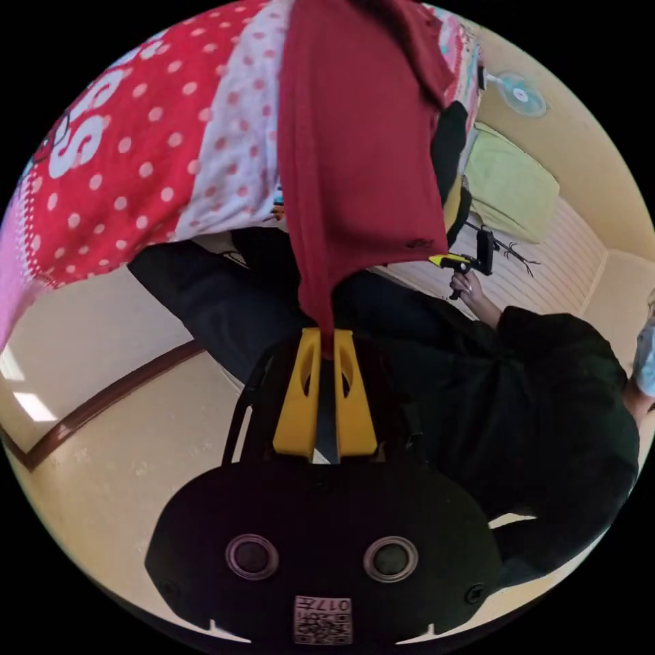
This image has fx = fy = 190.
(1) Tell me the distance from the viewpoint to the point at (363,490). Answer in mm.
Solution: 45 mm
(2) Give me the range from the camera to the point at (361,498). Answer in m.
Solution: 0.043 m
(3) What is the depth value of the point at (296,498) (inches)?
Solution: 1.7 in
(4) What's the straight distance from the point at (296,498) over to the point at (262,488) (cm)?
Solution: 1.1 cm
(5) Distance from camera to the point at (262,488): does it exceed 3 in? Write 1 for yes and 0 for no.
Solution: 0
